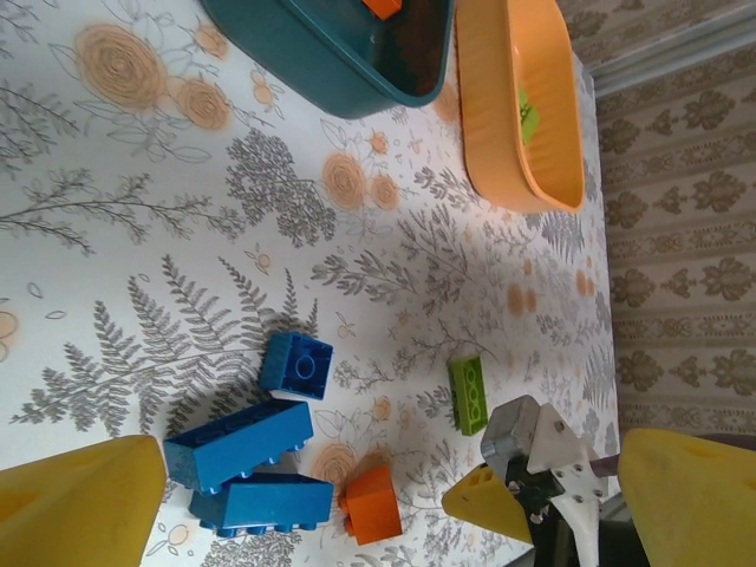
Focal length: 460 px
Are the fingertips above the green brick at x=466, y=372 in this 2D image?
No.
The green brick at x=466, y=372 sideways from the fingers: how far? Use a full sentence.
The lateral move that lines the hand up with the green brick at x=466, y=372 is 6.8 cm to the right.
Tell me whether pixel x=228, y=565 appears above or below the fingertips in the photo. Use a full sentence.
Pixel x=228, y=565 appears below the fingertips in the photo.
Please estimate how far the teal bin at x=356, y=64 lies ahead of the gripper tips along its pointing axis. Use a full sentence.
Along the gripper's pointing direction, the teal bin at x=356, y=64 lies ahead of the fingertips by 20.3 cm.
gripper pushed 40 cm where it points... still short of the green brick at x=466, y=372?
No
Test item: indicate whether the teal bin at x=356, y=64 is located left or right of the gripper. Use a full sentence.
With respect to the fingers, the teal bin at x=356, y=64 is located on the left.
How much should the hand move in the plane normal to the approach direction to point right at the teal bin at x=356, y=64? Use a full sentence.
The sideways and vertical offset from the gripper's axis to the teal bin at x=356, y=64 is 1.6 cm to the left and 7.1 cm up.
